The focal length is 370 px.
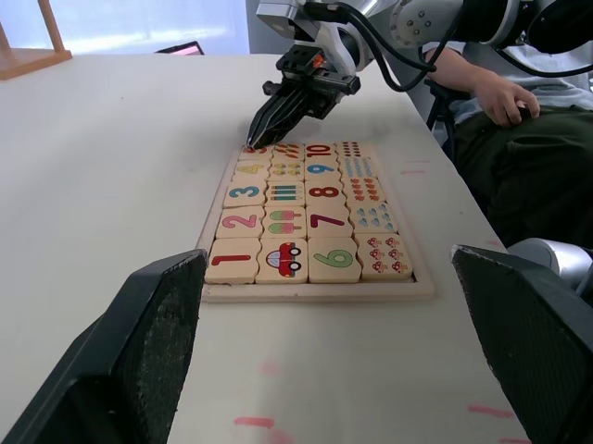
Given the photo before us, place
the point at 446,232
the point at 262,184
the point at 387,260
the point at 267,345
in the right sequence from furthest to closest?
the point at 262,184, the point at 446,232, the point at 387,260, the point at 267,345

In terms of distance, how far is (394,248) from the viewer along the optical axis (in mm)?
216

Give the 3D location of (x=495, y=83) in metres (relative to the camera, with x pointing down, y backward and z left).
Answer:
(-0.304, -0.774, -0.427)

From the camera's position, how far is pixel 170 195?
0.28m

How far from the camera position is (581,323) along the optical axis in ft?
0.20

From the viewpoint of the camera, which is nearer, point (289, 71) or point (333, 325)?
point (333, 325)

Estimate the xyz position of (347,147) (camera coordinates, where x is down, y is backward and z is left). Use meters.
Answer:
(-0.070, -0.333, -0.045)

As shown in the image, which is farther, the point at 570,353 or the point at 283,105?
the point at 283,105

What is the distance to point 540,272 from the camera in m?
0.07

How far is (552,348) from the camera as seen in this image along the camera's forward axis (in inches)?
2.50

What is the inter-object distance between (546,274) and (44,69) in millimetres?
815

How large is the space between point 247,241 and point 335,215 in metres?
0.06

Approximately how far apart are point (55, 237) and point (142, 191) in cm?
7.0

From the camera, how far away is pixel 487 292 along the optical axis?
0.279ft

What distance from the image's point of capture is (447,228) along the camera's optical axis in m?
0.24

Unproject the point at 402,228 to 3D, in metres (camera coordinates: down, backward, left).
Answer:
(0.003, -0.236, -0.068)

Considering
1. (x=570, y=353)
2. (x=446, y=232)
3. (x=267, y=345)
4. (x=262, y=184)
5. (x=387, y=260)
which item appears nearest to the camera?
(x=570, y=353)

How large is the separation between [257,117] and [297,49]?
7.5 cm

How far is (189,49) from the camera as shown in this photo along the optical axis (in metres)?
1.07

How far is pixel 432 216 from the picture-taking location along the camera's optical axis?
0.822ft

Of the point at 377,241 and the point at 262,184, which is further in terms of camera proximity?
the point at 262,184

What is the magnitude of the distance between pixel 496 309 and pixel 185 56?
76.7 centimetres
